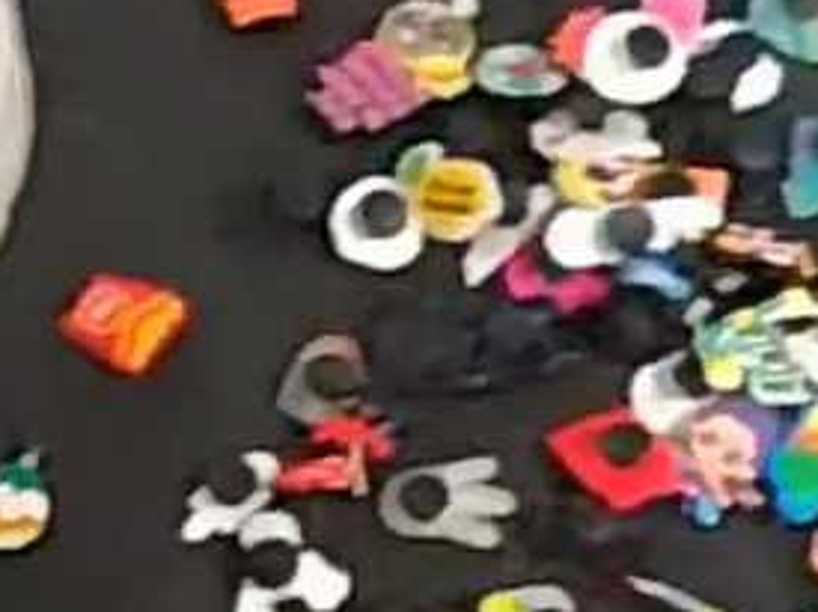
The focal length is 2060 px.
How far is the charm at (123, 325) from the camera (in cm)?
48.1
